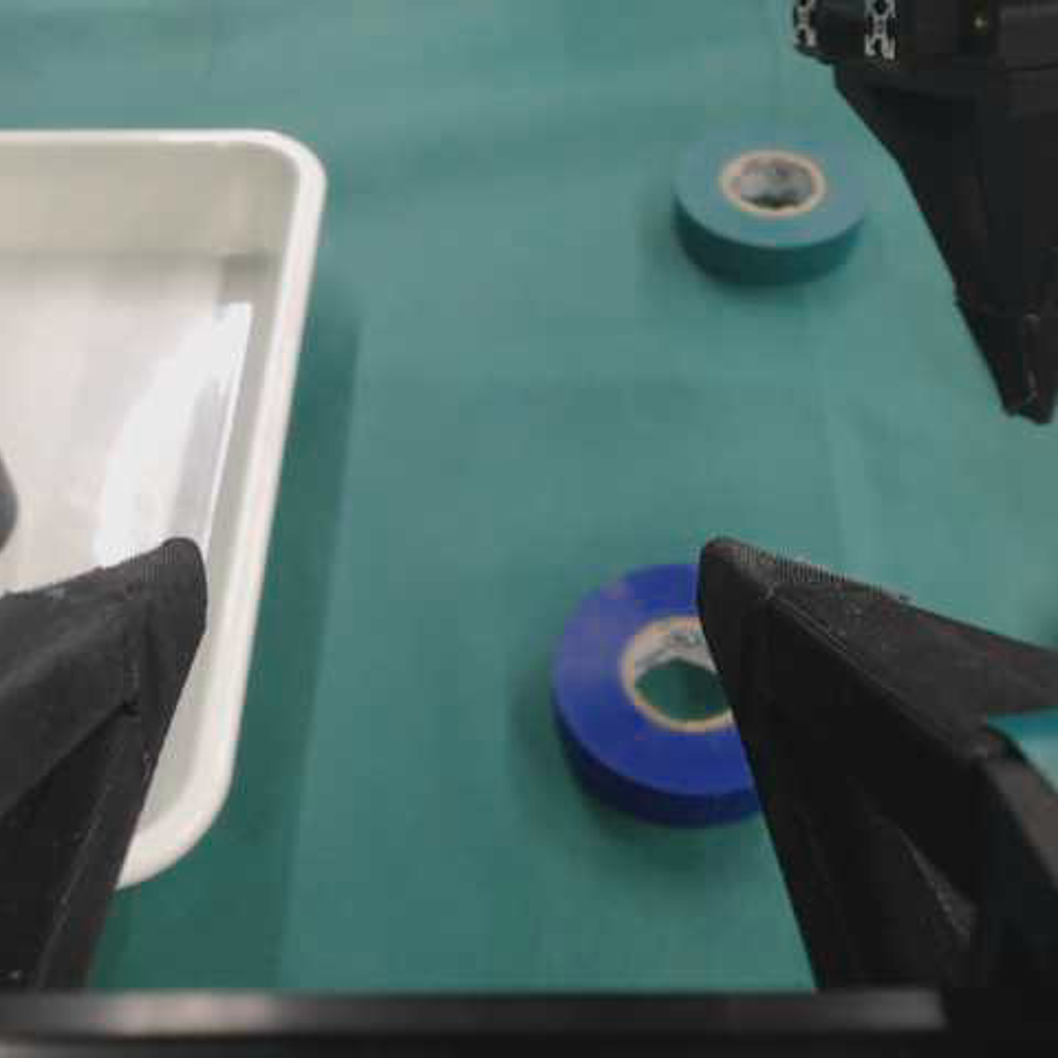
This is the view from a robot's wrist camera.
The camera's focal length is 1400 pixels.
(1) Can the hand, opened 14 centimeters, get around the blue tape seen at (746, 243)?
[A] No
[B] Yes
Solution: B
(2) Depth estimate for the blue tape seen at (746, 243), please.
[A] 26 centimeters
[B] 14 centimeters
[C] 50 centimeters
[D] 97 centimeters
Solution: C
